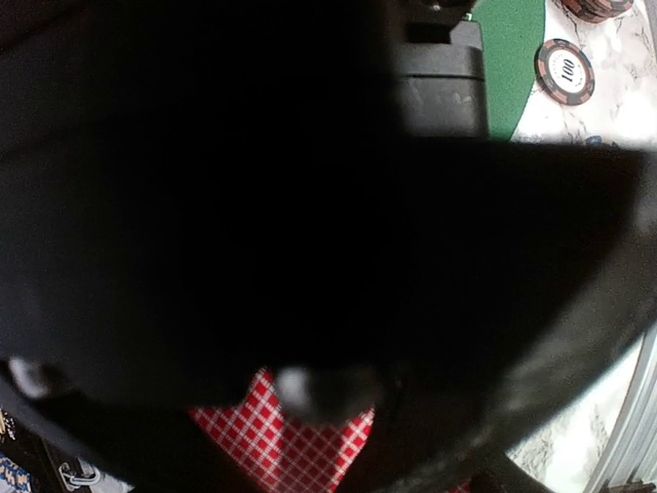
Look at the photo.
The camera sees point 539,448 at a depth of 178 millimeters.
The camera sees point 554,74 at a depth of 144 millimeters.
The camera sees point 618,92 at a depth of 142 millimeters.
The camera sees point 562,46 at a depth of 140 millimeters.
